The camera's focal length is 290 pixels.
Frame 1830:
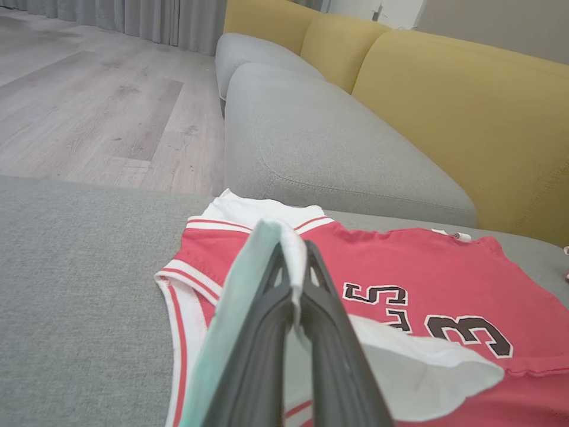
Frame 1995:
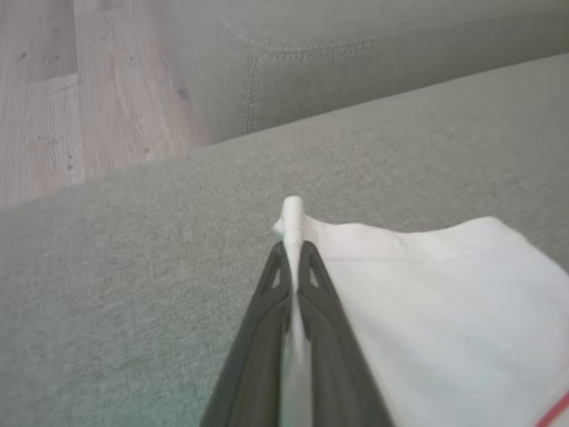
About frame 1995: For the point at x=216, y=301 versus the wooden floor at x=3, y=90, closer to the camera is the point at x=216, y=301.
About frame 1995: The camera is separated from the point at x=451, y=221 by 5.4 in.
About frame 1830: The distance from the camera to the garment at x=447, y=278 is 11.9 in.
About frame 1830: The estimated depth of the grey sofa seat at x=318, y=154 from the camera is 23.3 in.
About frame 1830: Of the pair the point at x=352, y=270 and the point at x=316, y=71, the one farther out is the point at x=316, y=71.
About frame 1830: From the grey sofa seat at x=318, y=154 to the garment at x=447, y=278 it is 14.3 in.
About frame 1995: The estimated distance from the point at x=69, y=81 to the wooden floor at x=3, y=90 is 6.6 in.
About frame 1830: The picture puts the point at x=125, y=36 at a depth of 112.5 in.
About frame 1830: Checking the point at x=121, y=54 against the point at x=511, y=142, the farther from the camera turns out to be the point at x=121, y=54.
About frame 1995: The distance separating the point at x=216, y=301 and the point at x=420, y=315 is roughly 3.3 in.
